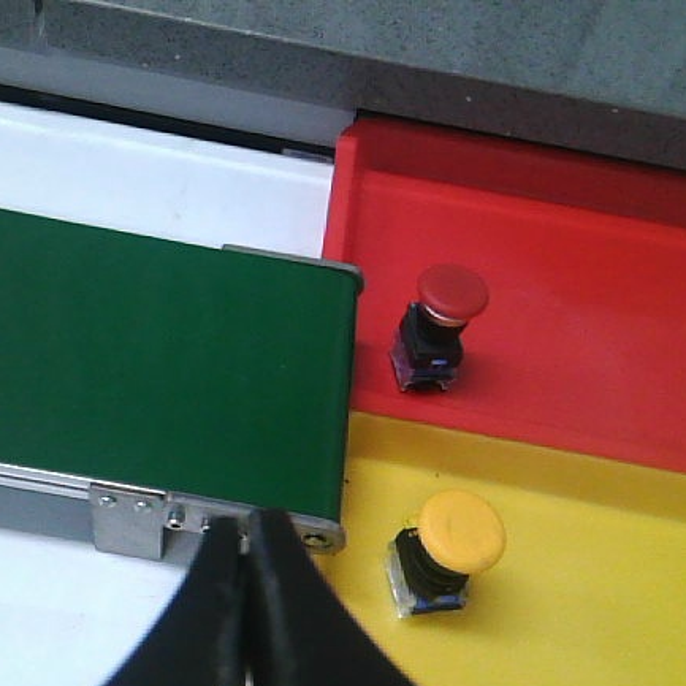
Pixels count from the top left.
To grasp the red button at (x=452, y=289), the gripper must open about 4 cm.
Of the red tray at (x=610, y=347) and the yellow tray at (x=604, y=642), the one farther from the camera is the red tray.
